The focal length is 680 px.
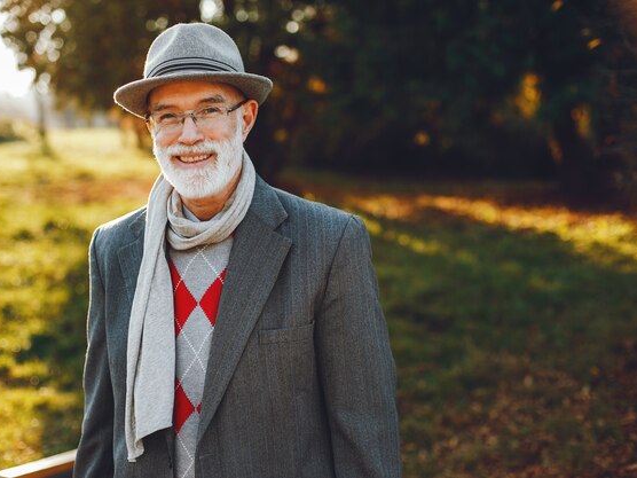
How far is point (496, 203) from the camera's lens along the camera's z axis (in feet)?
46.9

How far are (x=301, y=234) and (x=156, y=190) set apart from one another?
61cm

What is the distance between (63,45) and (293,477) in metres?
11.9

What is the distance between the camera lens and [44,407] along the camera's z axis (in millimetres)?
5755

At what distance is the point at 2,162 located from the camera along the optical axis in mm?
20746

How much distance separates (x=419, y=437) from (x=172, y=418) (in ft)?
11.4

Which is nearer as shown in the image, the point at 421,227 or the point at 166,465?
the point at 166,465

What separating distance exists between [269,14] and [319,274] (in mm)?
10524

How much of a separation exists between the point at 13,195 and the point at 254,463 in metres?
13.1

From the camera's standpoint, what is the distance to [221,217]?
90.4 inches

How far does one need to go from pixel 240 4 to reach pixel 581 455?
33.7 feet

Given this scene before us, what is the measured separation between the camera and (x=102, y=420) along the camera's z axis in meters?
2.48

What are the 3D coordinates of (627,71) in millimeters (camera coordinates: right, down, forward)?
(1695, -918, 3772)

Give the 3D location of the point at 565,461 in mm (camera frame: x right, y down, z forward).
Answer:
(1652, 1487, 4590)

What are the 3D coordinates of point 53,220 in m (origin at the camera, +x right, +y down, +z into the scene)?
(-4.22, -0.29, 10.76)

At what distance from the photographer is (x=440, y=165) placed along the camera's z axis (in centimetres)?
2126

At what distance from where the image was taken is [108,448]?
97.5 inches

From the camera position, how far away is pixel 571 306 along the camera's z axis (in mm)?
7301

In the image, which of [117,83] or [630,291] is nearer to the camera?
[630,291]

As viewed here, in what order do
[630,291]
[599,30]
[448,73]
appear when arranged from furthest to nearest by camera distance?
[448,73] → [630,291] → [599,30]

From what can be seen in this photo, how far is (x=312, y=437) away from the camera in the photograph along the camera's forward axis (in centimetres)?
224

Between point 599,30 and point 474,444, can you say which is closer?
point 599,30

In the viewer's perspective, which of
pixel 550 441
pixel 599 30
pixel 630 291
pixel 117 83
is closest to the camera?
pixel 599 30
